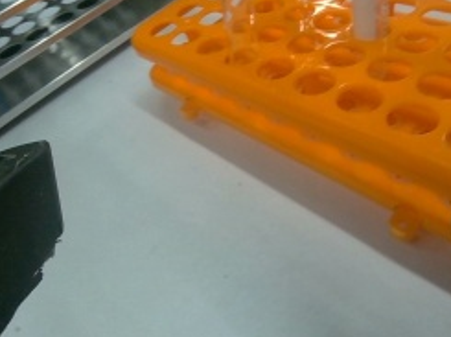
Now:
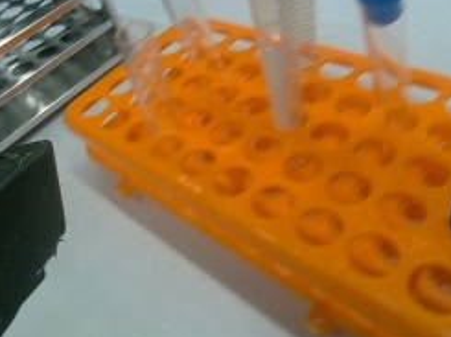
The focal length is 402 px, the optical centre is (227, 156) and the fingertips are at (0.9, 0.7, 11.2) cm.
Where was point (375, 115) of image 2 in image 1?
out of view
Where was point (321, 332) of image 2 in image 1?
[405, 235]
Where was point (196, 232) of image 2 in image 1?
[265, 148]
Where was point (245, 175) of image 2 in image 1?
[327, 78]
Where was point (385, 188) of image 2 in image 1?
out of view
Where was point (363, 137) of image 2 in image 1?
out of view
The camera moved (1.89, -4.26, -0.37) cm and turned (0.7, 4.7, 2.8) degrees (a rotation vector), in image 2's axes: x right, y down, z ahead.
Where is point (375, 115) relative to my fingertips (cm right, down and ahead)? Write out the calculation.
In image 1: out of view, so can't triangulate
Estimated depth ≈ 19.0 cm
Right of the camera = (x - centre x) × depth / focal length = (375 - 227) × 19.0 / 402 = 7.0 cm
Down from the camera = (y - centre y) × depth / focal length = (115 - 156) × 19.0 / 402 = -1.9 cm
Offset = (right, down, depth) - fingertips = (7.0, -1.9, 19.0) - (0.9, 0.7, 11.2) = (6.1, -2.6, 7.8) cm
Is that point where the fingertips would close? no
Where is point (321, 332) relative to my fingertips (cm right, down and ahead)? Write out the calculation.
In image 1: (405, 235)
Lens distortion: small
With the camera's turn undone = (405, 235) rotated by (-0.7, -4.7, -2.8) degrees = (371, 230)
Shift in y = 230 - 332 = -102 px
Pixels from centre = 230 - 156 = 74 px
Depth = (focal length × move down - pixels from centre × move ahead) / shift = (402 × (-4.26) - 74 × (-0.37)) / (-102) = (-1712.52 - (-27.38)) / (-102) = -1685.14 / (-102) = 16.5 cm
Right of the camera = (x - centre x) × depth / focal length = (321 - 227) × 16.5 / 402 = 3.9 cm
Down from the camera = (y - centre y) × depth / focal length = (332 - 156) × 16.5 / 402 = 7.2 cm
Offset = (right, down, depth) - fingertips = (3.9, 7.2, 16.5) - (0.9, 0.7, 11.2) = (3.0, 6.5, 5.3) cm
Is that point where the fingertips would close? no
